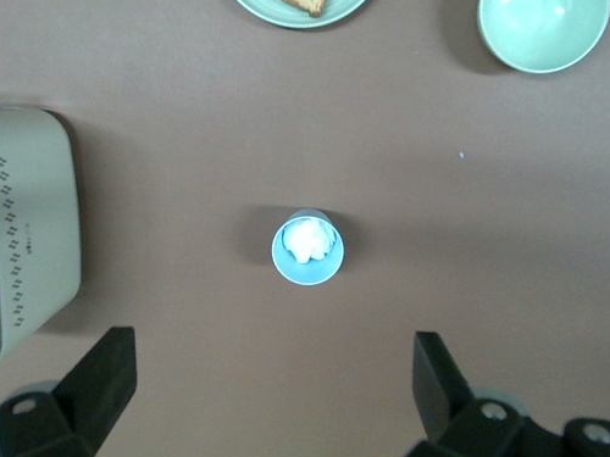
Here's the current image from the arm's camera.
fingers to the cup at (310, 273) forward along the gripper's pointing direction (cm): 36.4
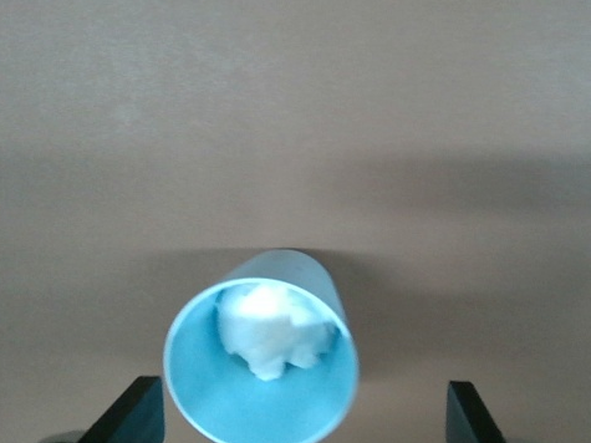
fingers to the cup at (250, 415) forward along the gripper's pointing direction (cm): 5.0
